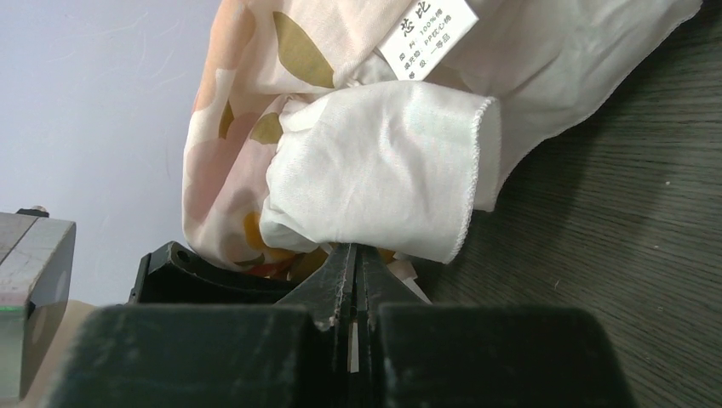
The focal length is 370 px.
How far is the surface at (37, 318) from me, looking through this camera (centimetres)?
11.4cm
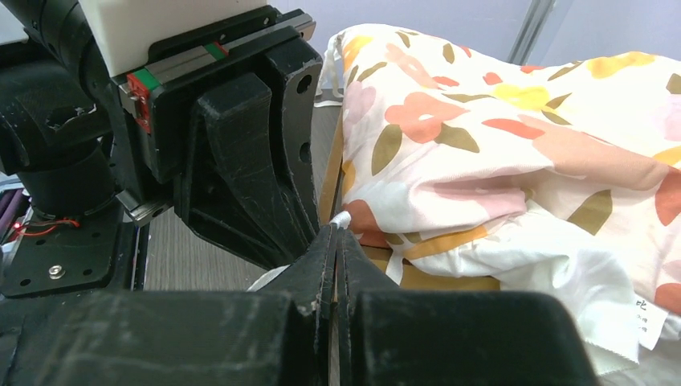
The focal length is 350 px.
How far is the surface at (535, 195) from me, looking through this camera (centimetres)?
19.2cm
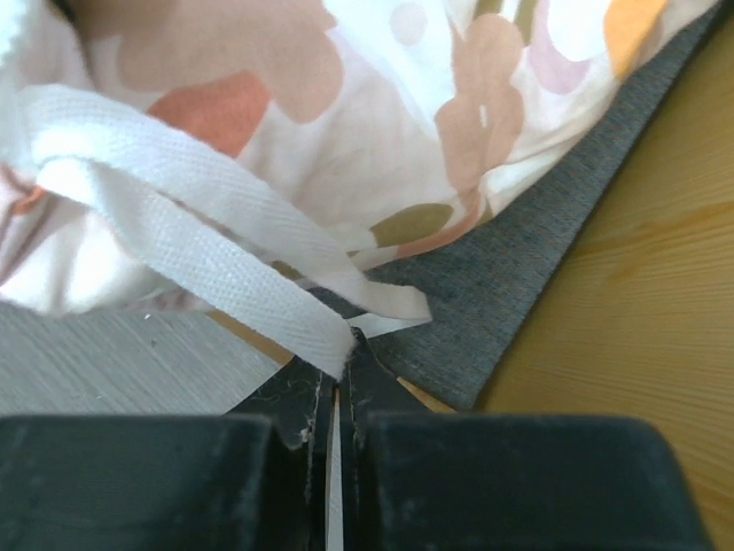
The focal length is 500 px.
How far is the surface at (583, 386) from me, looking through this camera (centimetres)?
15.6cm
